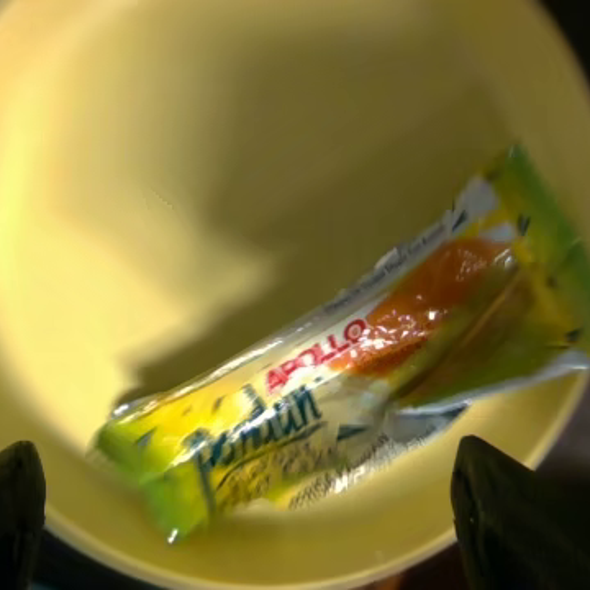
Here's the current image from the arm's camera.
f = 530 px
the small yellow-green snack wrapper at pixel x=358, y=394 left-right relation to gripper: Right
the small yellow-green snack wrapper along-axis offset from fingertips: 4.7cm
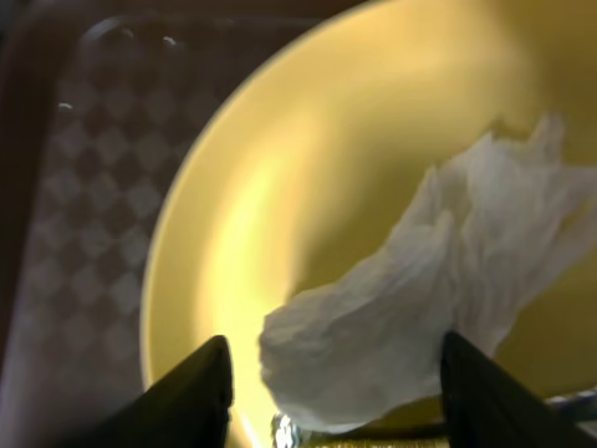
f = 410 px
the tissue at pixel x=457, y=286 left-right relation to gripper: Right
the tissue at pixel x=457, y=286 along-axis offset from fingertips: 2.2cm
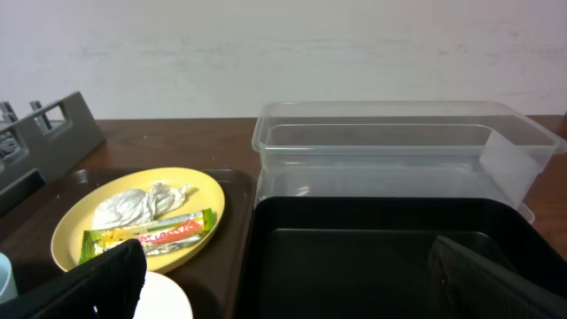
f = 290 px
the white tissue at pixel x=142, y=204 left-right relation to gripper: Left
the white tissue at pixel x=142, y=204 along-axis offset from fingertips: 20.4cm
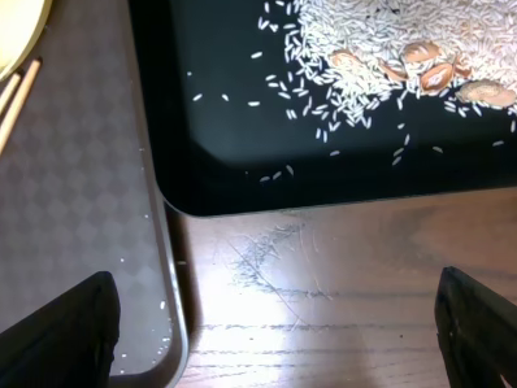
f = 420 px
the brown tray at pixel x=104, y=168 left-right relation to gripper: Left
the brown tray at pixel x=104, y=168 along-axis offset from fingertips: 16.8cm
